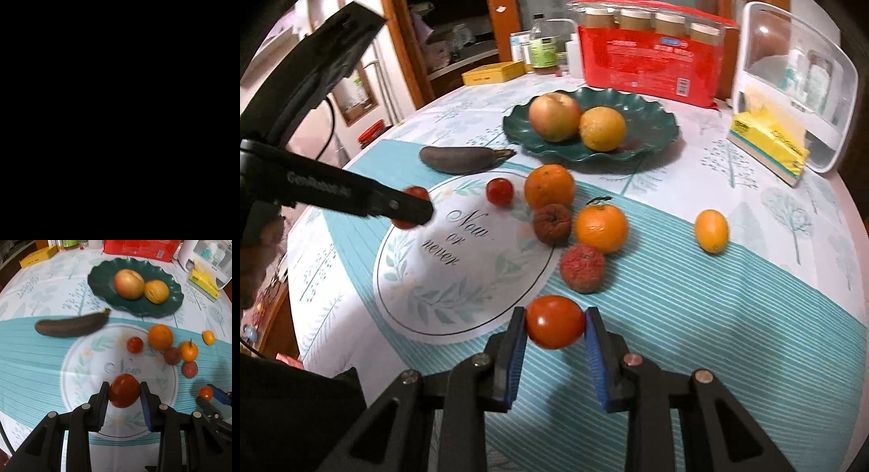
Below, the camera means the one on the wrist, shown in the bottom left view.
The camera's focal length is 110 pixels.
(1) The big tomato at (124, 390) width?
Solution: 0.034 m
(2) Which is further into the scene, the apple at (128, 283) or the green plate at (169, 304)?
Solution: The green plate
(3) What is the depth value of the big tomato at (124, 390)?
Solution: 0.103 m
